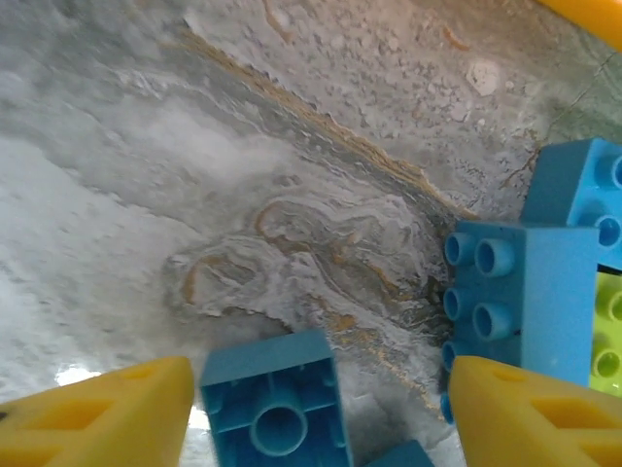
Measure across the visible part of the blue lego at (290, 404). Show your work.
Physical size: about 3.1 cm
Endpoints: (209, 420), (339, 396)
Apparent size = sqrt((339 - 209)^2 + (420 - 396)^2) = 132 px
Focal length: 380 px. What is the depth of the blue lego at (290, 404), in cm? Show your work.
Distance = focal length * physical size / apparent size = 380 * 3.1 / 132 = 8.9 cm
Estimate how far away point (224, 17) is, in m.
0.100
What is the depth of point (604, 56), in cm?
11.8
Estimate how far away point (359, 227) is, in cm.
11.1
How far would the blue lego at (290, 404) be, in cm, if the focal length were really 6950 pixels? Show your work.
Distance = focal length * physical size / apparent size = 6950 * 3.1 / 132 = 163.2 cm
